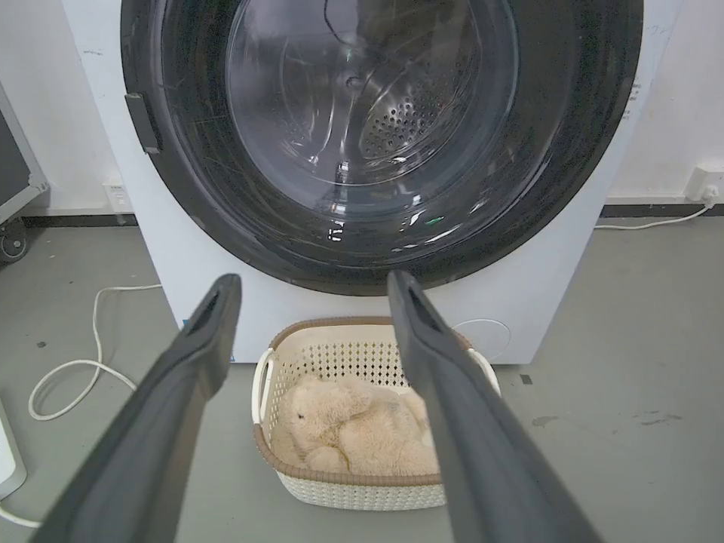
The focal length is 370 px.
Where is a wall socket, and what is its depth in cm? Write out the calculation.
Location: (715, 176)
Endpoints: (701, 201), (718, 165)
Size in pixels = √((718 − 701)² + (201 − 165)²) = 40 px
True size ≈ 10.2 cm
Distance from the camera = focal length × true size ÷ size in pixels = 370 × 10.2 ÷ 40 = 94.3 cm
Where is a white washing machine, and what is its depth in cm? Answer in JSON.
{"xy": [356, 138], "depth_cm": 46.0}
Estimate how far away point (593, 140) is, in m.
0.358
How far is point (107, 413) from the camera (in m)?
0.633
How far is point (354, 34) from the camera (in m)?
0.386
